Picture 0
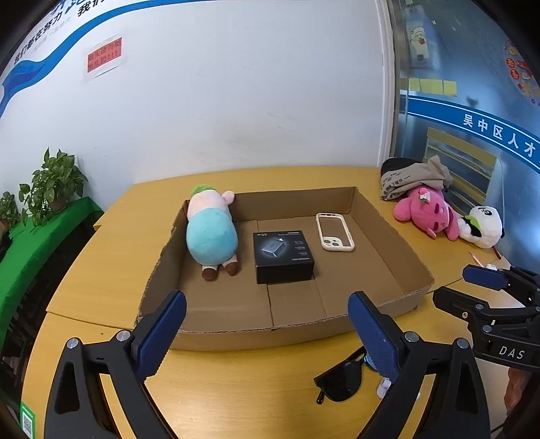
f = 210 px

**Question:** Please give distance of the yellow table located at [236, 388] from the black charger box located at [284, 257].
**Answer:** 0.230 m.

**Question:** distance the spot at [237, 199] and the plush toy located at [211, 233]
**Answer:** 0.169 m.

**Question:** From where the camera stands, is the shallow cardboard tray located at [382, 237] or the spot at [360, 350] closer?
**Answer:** The spot at [360, 350].

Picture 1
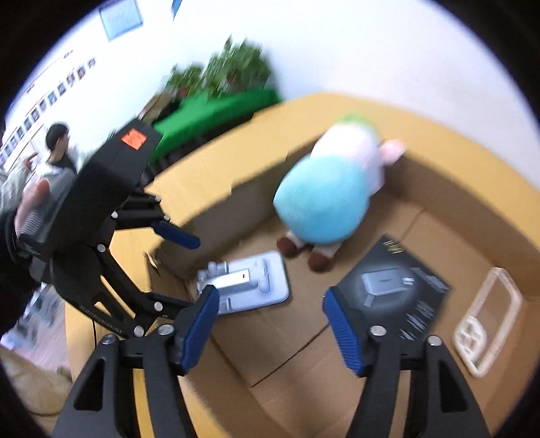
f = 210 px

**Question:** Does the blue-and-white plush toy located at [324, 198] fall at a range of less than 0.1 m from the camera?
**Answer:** No.

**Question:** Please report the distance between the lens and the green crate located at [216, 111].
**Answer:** 0.868 m.

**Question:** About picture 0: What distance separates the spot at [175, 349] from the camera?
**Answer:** 0.255 m.

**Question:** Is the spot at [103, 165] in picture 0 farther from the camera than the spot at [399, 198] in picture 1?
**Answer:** Yes.

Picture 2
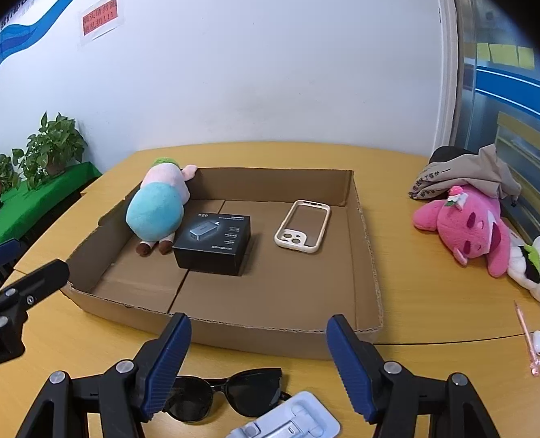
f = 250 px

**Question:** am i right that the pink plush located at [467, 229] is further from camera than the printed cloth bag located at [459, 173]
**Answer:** No.

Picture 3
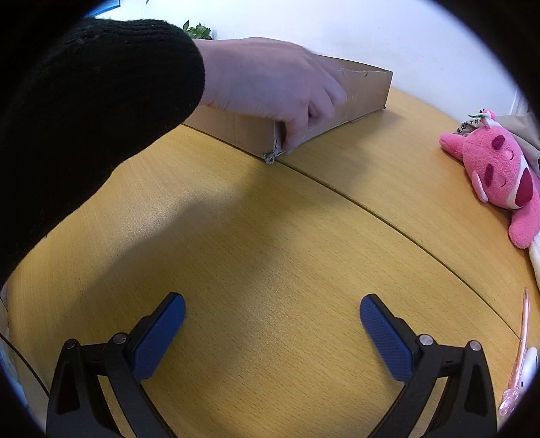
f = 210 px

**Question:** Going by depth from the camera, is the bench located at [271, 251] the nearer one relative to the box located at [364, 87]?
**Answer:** Yes.

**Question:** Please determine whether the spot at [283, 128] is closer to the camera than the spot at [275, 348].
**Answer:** No.

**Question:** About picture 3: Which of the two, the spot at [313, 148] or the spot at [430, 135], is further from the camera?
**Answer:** The spot at [430, 135].

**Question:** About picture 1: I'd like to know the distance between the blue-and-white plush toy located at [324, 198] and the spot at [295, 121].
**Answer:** 0.442 m.

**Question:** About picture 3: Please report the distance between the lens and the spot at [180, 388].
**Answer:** 0.089 m.

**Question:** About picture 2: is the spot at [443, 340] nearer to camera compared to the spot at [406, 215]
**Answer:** Yes.

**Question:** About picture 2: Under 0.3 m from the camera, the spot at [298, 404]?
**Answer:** Yes.

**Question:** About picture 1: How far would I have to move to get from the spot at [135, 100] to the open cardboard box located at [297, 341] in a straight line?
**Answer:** 2.308 m.

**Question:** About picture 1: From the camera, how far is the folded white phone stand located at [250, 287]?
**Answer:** 0.221 m.

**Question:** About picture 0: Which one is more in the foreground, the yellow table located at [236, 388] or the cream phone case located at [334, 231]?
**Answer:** The yellow table.

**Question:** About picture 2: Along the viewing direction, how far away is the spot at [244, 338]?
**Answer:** 0.231 m.

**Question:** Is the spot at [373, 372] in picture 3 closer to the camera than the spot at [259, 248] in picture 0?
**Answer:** Yes.

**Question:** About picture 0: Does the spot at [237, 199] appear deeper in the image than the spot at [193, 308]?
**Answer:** Yes.

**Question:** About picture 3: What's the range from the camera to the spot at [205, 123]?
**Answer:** 0.237 m.

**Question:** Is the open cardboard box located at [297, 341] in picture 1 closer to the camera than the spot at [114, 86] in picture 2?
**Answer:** Yes.

